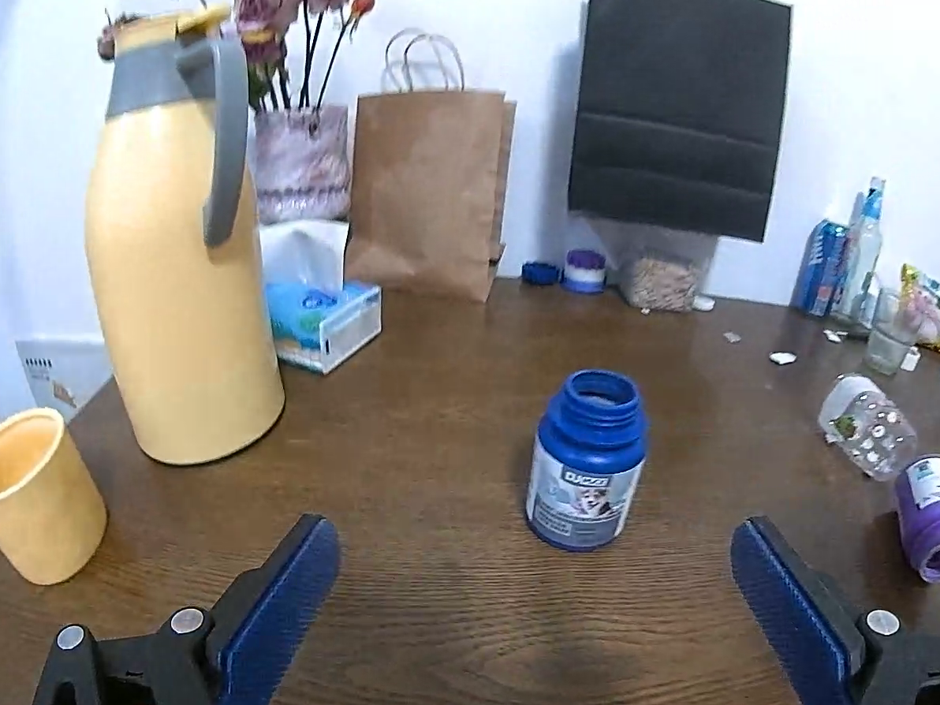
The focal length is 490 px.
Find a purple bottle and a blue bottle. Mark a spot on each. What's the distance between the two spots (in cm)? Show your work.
Purple bottle: pixel (924, 478), depth: about 26.5 cm
Blue bottle: pixel (591, 431), depth: about 24.5 cm
Offset across the image: about 26.0 cm
Depth offset = 26.5 - 24.5 = 2.0 cm
Total distance = sqrt(offset across the image^2 + depth offset^2) = sqrt(26.0^2 + 2.0^2) = 26.1 cm
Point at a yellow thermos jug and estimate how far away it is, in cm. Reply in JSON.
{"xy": [171, 204], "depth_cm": 21.0}
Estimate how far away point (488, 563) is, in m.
0.27
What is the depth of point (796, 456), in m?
0.38
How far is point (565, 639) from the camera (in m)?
0.23
